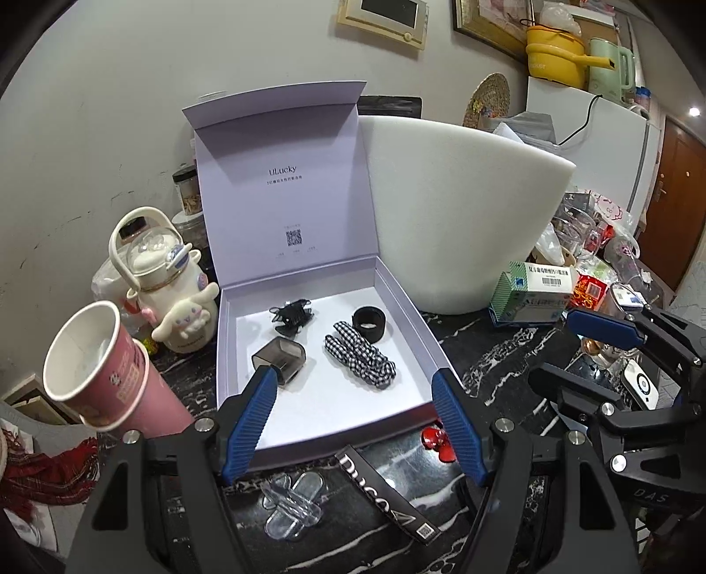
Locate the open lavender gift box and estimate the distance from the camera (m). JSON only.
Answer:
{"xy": [411, 318], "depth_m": 0.315}

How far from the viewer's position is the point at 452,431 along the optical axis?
0.09 m

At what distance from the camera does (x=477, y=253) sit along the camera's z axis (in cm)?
30.8

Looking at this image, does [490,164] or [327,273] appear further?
[327,273]

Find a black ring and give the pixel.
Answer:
[369,325]

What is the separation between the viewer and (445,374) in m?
0.11

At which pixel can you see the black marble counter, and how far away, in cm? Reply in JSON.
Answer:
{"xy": [486, 353], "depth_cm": 31.7}

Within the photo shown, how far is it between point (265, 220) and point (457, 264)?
25.0 cm

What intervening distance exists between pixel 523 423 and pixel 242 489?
308 mm

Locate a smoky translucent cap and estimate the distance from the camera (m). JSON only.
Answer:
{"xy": [279, 359], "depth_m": 0.277}

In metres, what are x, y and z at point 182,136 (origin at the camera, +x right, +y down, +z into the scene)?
(-0.305, -0.293, 0.351)

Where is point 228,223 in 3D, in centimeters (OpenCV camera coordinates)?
(-15.7, -9.6, 31.0)

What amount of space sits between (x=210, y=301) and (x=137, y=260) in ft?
0.34

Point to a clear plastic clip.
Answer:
(291,508)

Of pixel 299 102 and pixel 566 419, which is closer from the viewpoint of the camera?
pixel 566 419

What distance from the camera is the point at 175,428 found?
0.18m

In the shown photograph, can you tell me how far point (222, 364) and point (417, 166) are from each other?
1.002 feet

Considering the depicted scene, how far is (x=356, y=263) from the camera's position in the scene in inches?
14.69

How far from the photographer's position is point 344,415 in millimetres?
265

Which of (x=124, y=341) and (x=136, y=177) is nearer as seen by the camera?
(x=124, y=341)

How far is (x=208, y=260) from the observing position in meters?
0.40

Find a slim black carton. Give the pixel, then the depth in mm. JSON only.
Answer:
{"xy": [386, 497], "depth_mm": 181}

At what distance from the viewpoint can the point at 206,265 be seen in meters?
0.39
